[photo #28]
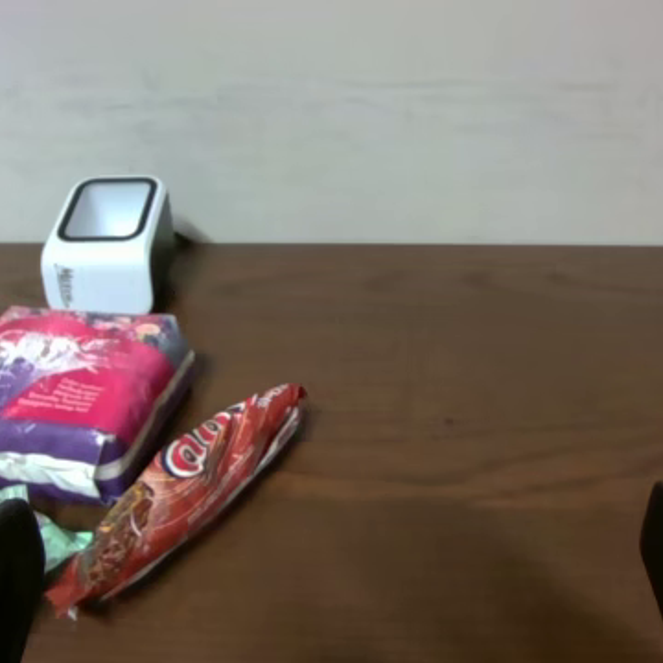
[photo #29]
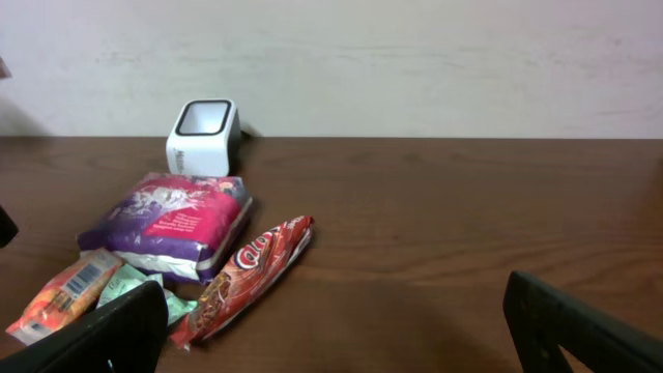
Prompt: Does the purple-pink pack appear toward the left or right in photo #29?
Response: left

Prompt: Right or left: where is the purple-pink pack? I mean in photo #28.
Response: left

